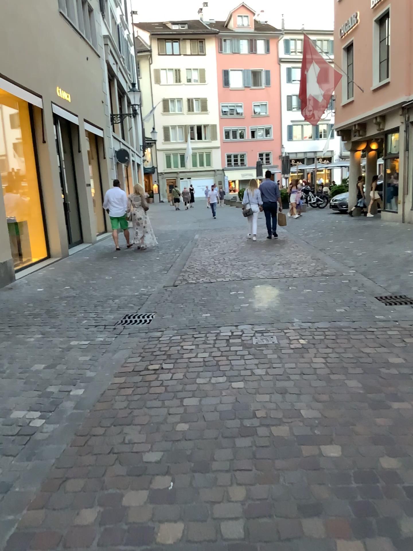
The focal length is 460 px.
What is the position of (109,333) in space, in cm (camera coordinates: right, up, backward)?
(-95, -64, -451)

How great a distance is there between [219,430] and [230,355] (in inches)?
46.9

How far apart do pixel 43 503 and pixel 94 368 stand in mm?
1634

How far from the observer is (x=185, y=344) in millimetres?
4070

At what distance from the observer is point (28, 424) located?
2.83 metres

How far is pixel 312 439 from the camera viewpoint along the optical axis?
2.40 meters

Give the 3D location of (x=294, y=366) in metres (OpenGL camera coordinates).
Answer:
(0.66, -0.72, -3.40)

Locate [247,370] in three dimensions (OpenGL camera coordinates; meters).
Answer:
(0.31, -0.75, -3.38)

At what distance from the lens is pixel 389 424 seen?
8.14 feet

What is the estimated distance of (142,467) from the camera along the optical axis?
2275 mm

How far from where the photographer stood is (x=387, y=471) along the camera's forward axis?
2088 millimetres

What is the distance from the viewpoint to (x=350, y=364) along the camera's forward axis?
3359 millimetres

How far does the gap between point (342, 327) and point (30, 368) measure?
2.77 metres

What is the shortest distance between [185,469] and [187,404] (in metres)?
0.70

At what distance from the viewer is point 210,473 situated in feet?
7.12

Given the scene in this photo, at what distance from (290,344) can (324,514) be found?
208cm

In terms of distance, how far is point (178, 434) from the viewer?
2547mm
